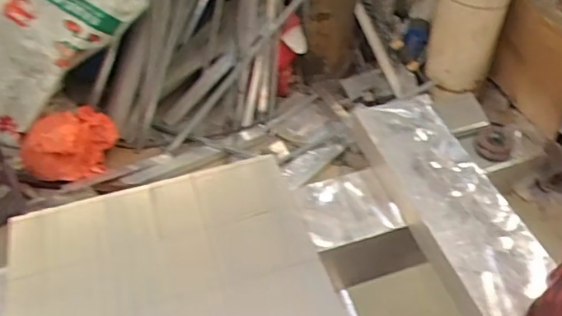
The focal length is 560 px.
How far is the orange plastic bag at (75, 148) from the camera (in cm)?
167.8
